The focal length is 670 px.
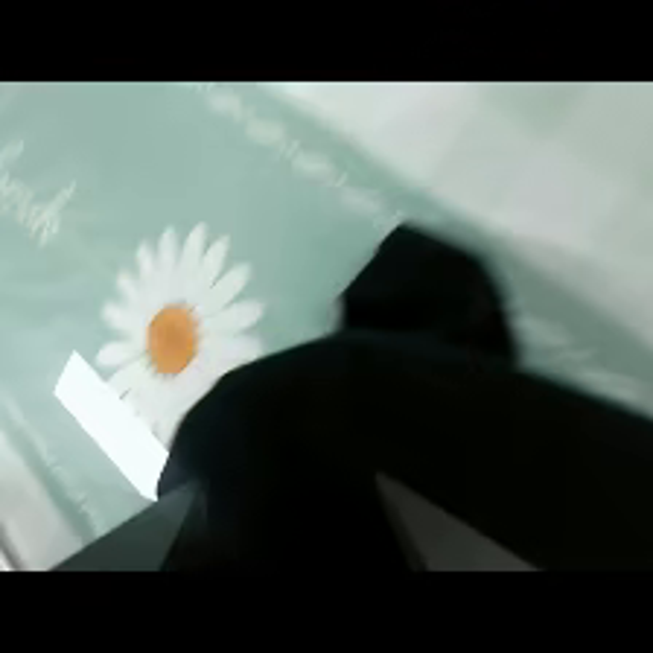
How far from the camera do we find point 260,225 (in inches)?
14.08

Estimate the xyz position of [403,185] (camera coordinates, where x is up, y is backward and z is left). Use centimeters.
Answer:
(8.3, -31.2, -5.6)

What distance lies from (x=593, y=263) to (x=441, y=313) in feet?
0.203

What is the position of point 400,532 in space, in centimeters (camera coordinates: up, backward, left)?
(-4.2, -16.5, -2.9)

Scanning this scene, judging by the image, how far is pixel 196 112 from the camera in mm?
389

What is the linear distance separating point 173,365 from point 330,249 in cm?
11.8

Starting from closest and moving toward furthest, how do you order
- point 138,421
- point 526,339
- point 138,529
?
point 138,529, point 526,339, point 138,421

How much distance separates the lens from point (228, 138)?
372mm

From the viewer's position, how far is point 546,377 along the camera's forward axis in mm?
268

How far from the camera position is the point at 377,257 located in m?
0.314

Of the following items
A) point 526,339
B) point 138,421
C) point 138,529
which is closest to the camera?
point 138,529

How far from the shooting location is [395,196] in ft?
1.030

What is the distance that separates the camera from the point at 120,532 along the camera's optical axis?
147mm

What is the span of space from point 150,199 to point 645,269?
273mm

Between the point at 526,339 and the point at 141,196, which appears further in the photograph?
the point at 141,196

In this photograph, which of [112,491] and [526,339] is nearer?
[526,339]

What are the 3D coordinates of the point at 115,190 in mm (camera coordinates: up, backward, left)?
(109, -424, 107)

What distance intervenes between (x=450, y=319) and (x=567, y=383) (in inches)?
2.10

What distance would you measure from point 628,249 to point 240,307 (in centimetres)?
18.7

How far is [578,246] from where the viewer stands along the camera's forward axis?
0.875 ft

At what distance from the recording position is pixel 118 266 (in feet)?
1.377

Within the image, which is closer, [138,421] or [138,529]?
[138,529]

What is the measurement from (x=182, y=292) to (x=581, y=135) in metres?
0.219
